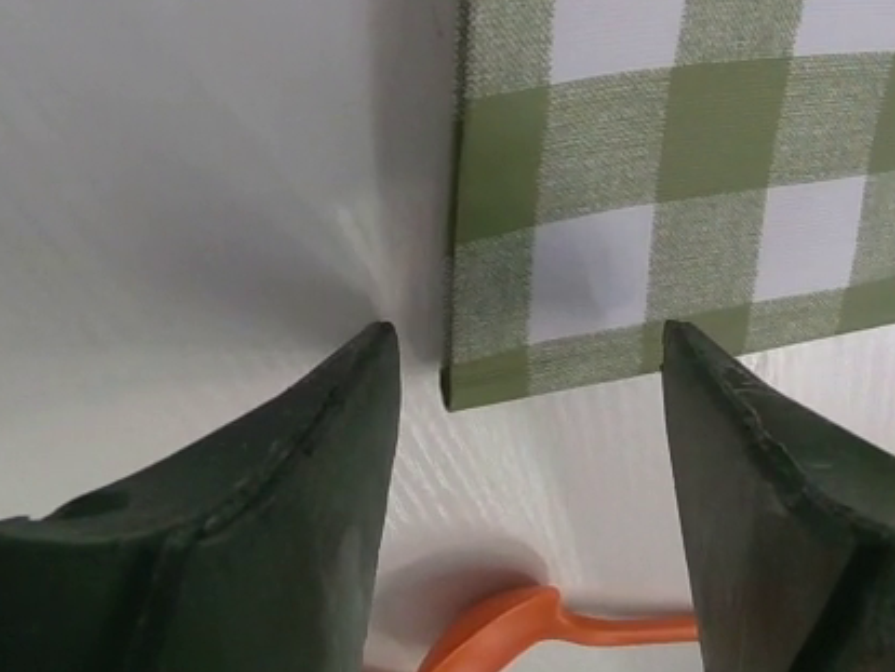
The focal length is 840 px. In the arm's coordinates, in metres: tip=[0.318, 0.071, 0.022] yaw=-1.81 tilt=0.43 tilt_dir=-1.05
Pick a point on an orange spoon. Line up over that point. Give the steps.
Orange spoon: at (517, 619)
Going straight down, the gripper lands at: (519, 323)
Offset right in the image ≈ -0.004 m
Offset up in the image ≈ -0.085 m
Image right, in the arm's axes = (cos(yaw), sin(yaw)) = (cos(-1.81), sin(-1.81)) = (-0.237, -0.972)
Image up, in the arm's axes = (-sin(yaw), cos(yaw)) = (0.972, -0.237)
Move = offset right · image right + offset up · image up = -0.004 · (-0.237, -0.972) + (-0.085) · (0.972, -0.237) = (-0.082, 0.024) m
New position = tip + move = (0.318, 0.071) + (-0.082, 0.024) = (0.236, 0.095) m
Distance to move = √((-0.082)² + 0.024²) = 0.085 m
Lined up before moving (within 0.02 m)? 0.085 ≥ 0.02, so no
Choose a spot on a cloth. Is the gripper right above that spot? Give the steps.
Cloth: at (848, 3)
Going straight down, the gripper lands at: (519, 323)
Offset right in the image ≈ 0.062 m
Offset up in the image ≈ 0.052 m
Image right, in the arm's axes = (cos(yaw), sin(yaw)) = (cos(-1.81), sin(-1.81)) = (-0.237, -0.972)
Image up, in the arm's axes = (-sin(yaw), cos(yaw)) = (0.972, -0.237)
Move = offset right · image right + offset up · image up = 0.062 · (-0.237, -0.972) + 0.052 · (0.972, -0.237) = (0.036, -0.073) m
New position = tip + move = (0.318, 0.071) + (0.036, -0.073) = (0.354, -0.002) m
Distance to move = √(0.036² + (-0.073)²) = 0.081 m
Lined up (within 0.02 m)? 0.081 ≥ 0.02, so no
